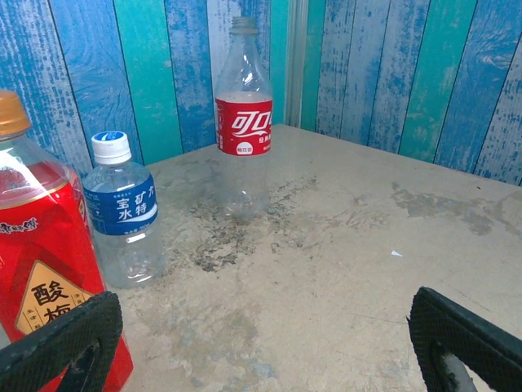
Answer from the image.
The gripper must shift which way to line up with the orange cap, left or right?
Left, I think.
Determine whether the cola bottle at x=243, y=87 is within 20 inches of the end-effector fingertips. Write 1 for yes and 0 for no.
1
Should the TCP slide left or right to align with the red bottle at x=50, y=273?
For the red bottle at x=50, y=273, it's left.
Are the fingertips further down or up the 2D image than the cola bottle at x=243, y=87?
The fingertips are further down in the 2D image.
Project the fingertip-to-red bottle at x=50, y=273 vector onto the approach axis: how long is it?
Looks like 2.7 inches.
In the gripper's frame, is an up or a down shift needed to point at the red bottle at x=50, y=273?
Shift down.
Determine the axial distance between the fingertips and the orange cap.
Something like 3.1 inches.
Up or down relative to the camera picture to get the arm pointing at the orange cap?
Up, in the image.
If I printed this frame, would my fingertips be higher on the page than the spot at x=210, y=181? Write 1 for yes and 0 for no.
0.
